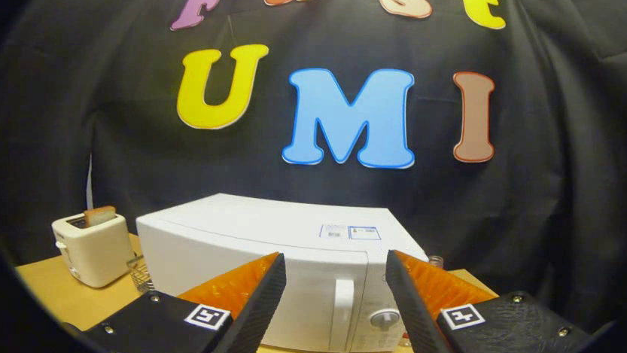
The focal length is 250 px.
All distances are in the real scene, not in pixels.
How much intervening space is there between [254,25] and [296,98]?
1.175 feet

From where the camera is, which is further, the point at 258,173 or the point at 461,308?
the point at 258,173

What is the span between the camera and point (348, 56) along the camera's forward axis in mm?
597

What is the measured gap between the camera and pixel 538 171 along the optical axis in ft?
1.745

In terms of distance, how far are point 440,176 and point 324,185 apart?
1.014 feet

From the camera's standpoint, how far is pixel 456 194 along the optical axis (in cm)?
59.0

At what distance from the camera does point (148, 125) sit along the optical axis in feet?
2.213

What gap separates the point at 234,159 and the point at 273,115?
0.566 feet

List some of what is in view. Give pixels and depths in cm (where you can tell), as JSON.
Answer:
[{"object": "white microwave", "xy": [273, 245], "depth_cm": 28.5}, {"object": "cream toaster", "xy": [92, 247]}, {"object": "round knob", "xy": [385, 318], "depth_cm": 25.7}, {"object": "small wire basket", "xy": [140, 272]}]

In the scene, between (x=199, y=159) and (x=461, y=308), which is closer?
(x=461, y=308)

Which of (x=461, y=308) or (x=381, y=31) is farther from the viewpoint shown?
(x=381, y=31)

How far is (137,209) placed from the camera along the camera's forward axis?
27.63 inches

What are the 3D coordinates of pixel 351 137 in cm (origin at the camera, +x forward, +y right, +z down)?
(59.8, 9.3, -11.1)

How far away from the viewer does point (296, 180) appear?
24.87 inches

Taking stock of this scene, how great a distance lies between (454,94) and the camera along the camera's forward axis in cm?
55.9

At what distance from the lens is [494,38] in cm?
52.8

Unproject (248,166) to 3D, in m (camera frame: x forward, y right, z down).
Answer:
(0.648, -0.177, -0.028)

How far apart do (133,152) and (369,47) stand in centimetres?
85.7
